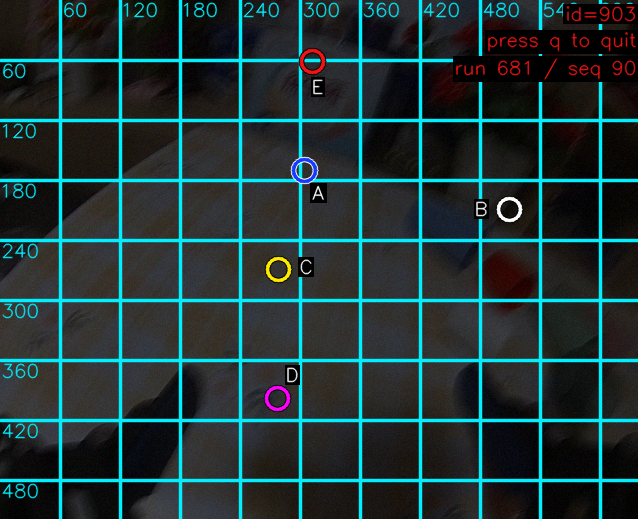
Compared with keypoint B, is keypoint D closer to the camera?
yes
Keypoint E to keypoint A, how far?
approx. 24.8 cm
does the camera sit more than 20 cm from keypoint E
yes
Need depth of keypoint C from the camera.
approx. 33.8 cm
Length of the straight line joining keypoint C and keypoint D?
approx. 14.4 cm
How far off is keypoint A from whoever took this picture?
approx. 52.0 cm
